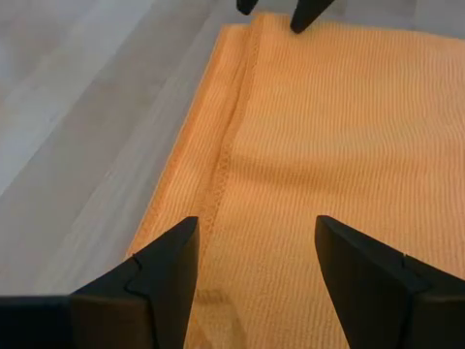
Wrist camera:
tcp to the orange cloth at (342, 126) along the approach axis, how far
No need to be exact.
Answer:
Looks like 7 centimeters.
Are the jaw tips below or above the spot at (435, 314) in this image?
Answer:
In the image, the jaw tips are above the spot at (435, 314).
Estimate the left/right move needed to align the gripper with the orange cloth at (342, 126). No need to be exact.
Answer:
Something like 5 centimeters right.
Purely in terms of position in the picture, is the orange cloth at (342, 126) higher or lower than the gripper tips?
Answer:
In the picture, the orange cloth at (342, 126) appears higher than the gripper tips.
